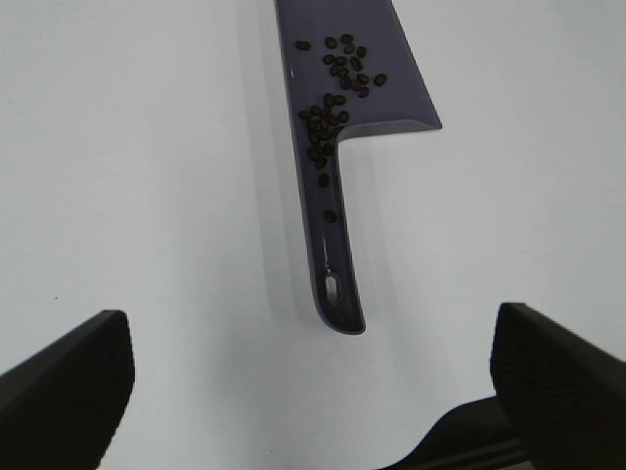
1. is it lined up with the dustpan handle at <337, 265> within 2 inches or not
no
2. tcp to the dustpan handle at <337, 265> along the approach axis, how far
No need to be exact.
0.22 metres
